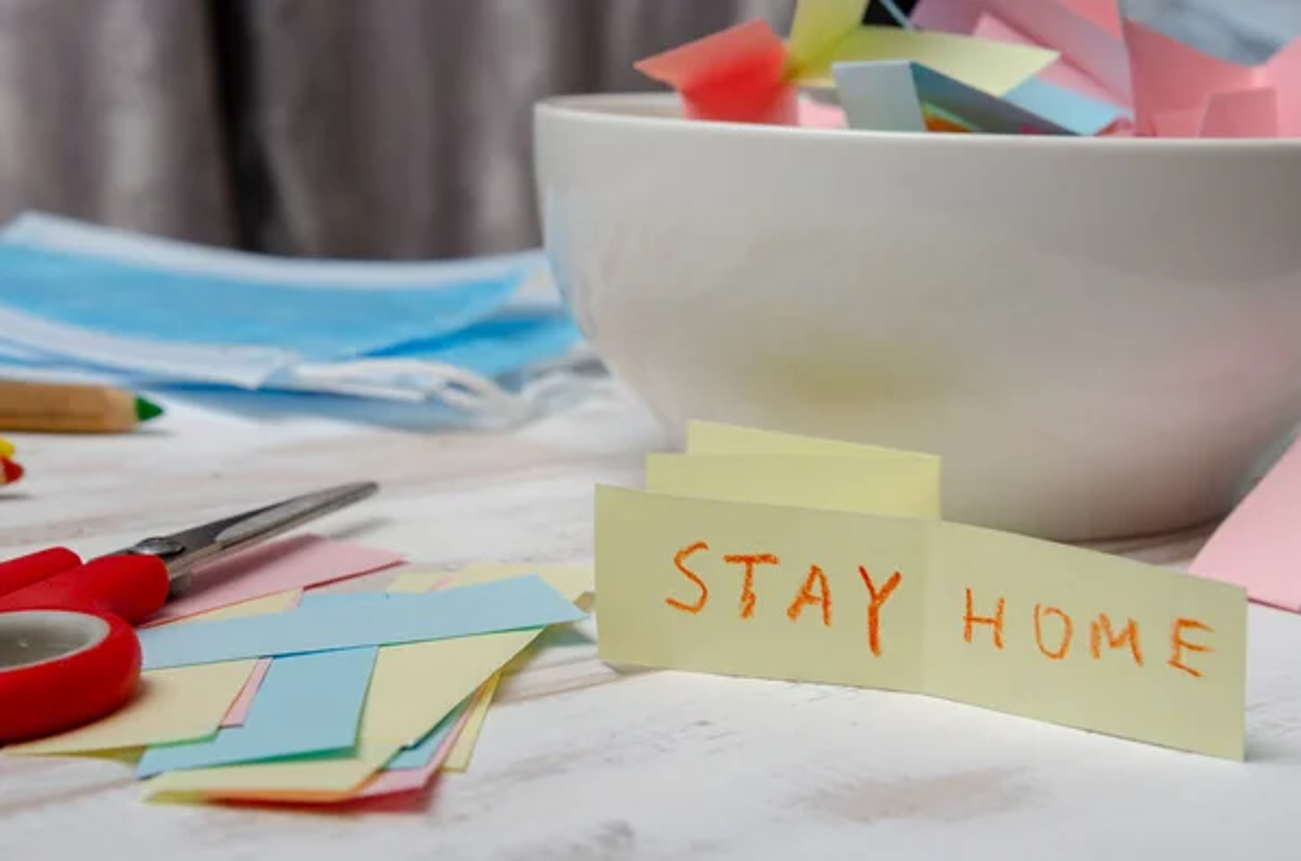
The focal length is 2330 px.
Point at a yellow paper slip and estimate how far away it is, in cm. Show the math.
Pixel: (922, 612)
Endpoints: (597, 560), (1241, 671)
Size in pixels = √((1241 - 597)² + (671 - 560)²) = 653 px
Actual size ≈ 13.1 cm
Distance = focal length · actual size / size in pixels = 2330 · 13.1 / 653 = 46.7 cm
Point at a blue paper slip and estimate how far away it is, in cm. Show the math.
Pixel: (361, 623)
Endpoints: (144, 649), (573, 606)
Size in pixels = √((573 - 144)² + (649 - 606)²) = 431 px
Actual size ≈ 9.0 cm
Distance = focal length · actual size / size in pixels = 2330 · 9.0 / 431 = 48.7 cm
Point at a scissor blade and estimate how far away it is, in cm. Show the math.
Pixel: (246, 530)
Endpoints: (126, 551), (376, 484)
Size in pixels = √((376 - 126)² + (551 - 484)²) = 259 px
Actual size ≈ 5.8 cm
Distance = focal length · actual size / size in pixels = 2330 · 5.8 / 259 = 52.2 cm
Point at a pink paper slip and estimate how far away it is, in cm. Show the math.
Pixel: (276, 573)
Endpoints: (150, 621), (400, 556)
Size in pixels = √((400 - 150)² + (621 - 556)²) = 258 px
Actual size ≈ 5.9 cm
Distance = focal length · actual size / size in pixels = 2330 · 5.9 / 258 = 53.3 cm
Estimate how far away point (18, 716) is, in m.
0.429
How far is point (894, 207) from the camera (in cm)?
52.0
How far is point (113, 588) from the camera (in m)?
0.479
